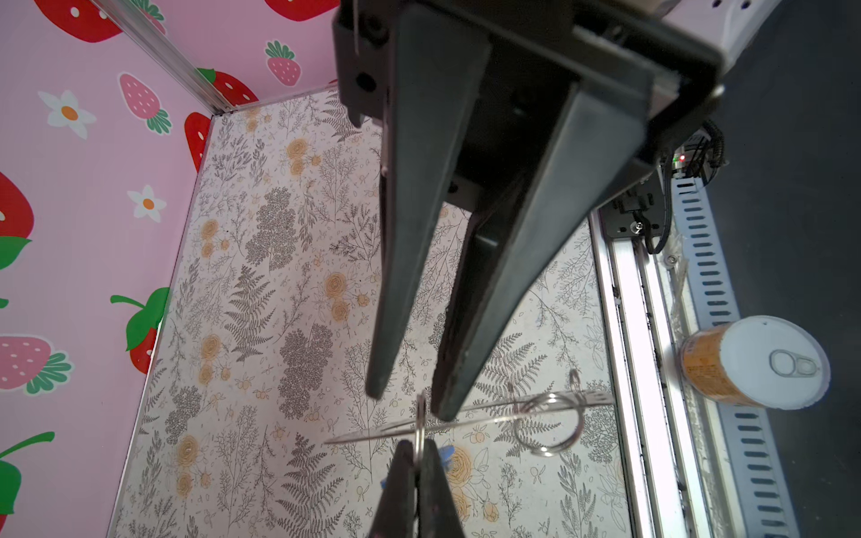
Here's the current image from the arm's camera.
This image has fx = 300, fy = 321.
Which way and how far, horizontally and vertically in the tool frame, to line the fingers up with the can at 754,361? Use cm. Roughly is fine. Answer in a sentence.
In the tool frame, pointing the fingers straight at the can at 754,361 calls for a shift of 30 cm to the right and 9 cm down.
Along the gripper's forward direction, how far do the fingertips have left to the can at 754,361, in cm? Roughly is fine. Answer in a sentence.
The can at 754,361 lies ahead of the gripper tips, along the gripper axis, by 14 cm.
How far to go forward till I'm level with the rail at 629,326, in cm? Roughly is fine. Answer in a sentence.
The forward offset of the rail at 629,326 from the gripper's fingertips along the tool axis is 23 cm.
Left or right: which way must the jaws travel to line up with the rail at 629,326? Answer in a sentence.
The side of the gripper that the rail at 629,326 is on is the right.
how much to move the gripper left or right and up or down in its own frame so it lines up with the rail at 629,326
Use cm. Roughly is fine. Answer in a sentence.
In gripper coordinates, pointing the fingers straight at the rail at 629,326 calls for a shift of 26 cm to the right and 12 cm down.
